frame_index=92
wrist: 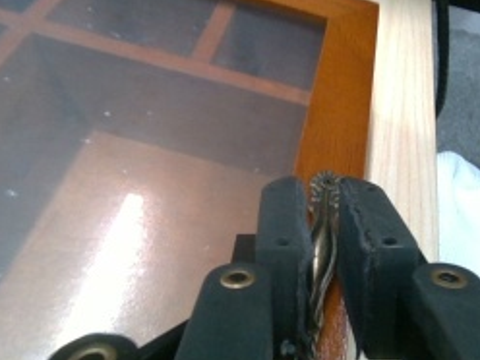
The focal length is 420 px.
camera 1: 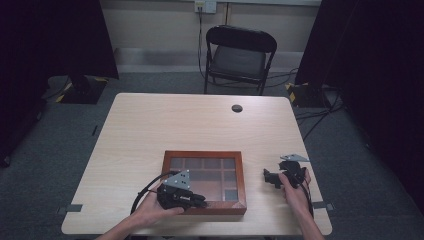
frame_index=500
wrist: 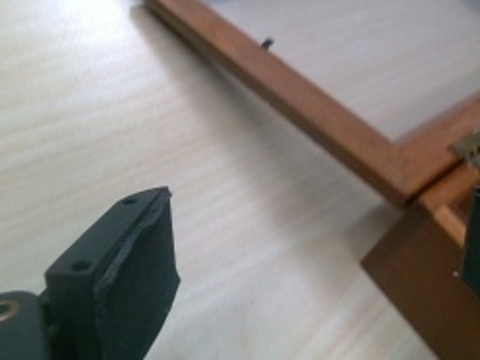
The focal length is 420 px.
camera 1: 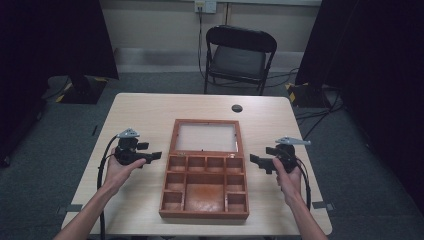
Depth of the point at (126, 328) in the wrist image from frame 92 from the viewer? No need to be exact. The depth of the point at (126, 328) in the wrist image from frame 92 is 15 cm.
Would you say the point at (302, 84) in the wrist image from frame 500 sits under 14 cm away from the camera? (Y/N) N.
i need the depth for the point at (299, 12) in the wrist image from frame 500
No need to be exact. The depth at the point at (299, 12) in the wrist image from frame 500 is 27 cm.
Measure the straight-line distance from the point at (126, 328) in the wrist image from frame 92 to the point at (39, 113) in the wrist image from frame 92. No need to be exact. The direct distance between the point at (126, 328) in the wrist image from frame 92 and the point at (39, 113) in the wrist image from frame 92 works out to 11 cm.
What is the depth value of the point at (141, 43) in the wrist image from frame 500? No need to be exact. The distance between the lens and the point at (141, 43) in the wrist image from frame 500 is 23 cm.
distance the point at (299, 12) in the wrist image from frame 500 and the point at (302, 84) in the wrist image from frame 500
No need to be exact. The vector from the point at (299, 12) in the wrist image from frame 500 to the point at (302, 84) in the wrist image from frame 500 has a length of 11 cm.
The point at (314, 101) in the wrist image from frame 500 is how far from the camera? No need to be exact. From the lens, the point at (314, 101) in the wrist image from frame 500 is about 17 cm away.
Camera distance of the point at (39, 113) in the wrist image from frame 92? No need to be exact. The distance from the camera to the point at (39, 113) in the wrist image from frame 92 comes out to 21 cm.
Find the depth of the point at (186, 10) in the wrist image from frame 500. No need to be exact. As far as I can tell, the point at (186, 10) in the wrist image from frame 500 is 21 cm from the camera.
